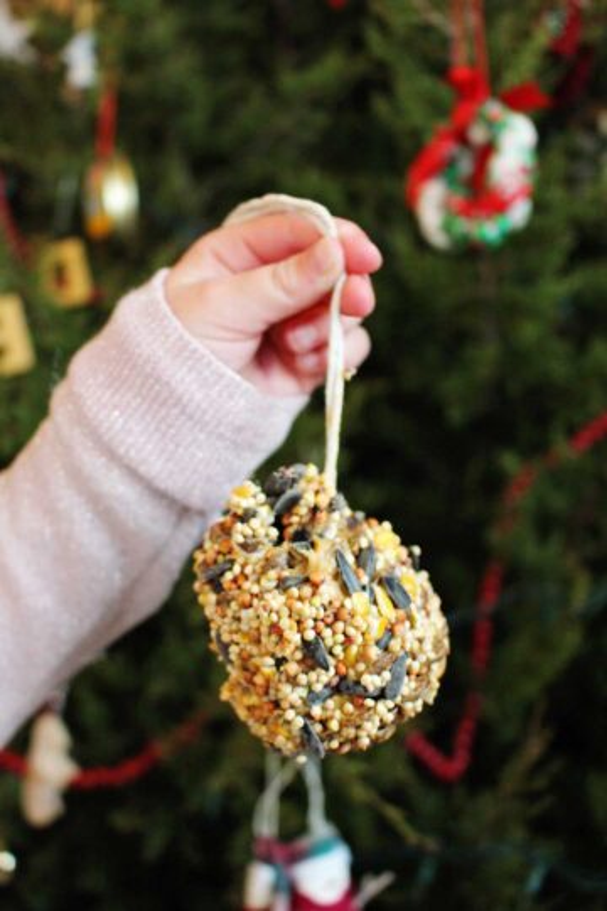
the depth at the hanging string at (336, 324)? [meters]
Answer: 0.43 meters or so.
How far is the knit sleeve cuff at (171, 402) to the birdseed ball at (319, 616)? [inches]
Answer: Straight line: 4 inches.
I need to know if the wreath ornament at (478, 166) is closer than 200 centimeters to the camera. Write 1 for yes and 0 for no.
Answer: 1
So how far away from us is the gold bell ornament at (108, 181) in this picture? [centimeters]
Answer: Somewhere near 76 centimeters.
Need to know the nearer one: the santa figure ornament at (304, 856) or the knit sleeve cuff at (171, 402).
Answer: It looks like the knit sleeve cuff is nearer.
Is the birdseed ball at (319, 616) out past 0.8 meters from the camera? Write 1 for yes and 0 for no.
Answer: 0
